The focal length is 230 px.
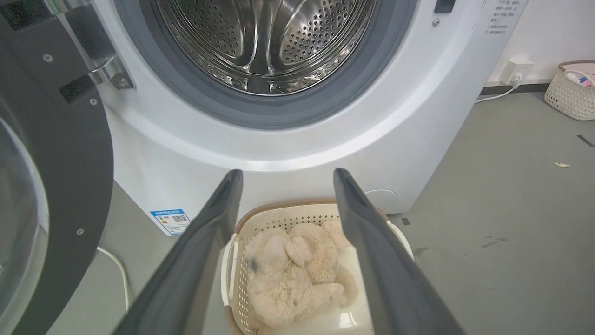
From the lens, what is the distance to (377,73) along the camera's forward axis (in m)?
0.316

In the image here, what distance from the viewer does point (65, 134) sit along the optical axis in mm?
228

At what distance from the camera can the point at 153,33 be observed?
26.4 centimetres

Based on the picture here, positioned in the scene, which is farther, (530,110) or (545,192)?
(530,110)

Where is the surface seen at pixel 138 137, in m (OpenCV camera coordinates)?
(-0.237, -0.036, 0.340)

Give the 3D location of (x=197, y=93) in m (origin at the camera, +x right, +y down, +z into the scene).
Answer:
(-0.138, -0.096, 0.319)

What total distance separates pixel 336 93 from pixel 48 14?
0.332m

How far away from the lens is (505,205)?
0.607 m

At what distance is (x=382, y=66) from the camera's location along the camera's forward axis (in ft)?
1.019

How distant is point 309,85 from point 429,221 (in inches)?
18.71

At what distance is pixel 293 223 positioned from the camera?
49.9cm

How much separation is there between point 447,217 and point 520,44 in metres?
0.819

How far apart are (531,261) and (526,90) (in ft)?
2.995

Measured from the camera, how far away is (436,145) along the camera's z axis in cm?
40.3

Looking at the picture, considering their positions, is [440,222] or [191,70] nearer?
[191,70]

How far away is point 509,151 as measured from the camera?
746 millimetres

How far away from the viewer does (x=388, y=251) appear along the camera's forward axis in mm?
64

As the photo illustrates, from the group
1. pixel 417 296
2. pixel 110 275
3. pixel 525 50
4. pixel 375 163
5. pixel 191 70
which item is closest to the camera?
pixel 417 296

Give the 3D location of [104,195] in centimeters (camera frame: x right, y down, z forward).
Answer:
(-24.4, 4.4, 28.5)

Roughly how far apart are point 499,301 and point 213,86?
2.303 ft

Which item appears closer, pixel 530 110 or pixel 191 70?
pixel 191 70

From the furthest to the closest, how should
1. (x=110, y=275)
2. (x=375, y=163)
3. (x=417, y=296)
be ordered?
(x=110, y=275)
(x=375, y=163)
(x=417, y=296)

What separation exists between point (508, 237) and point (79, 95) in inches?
34.28
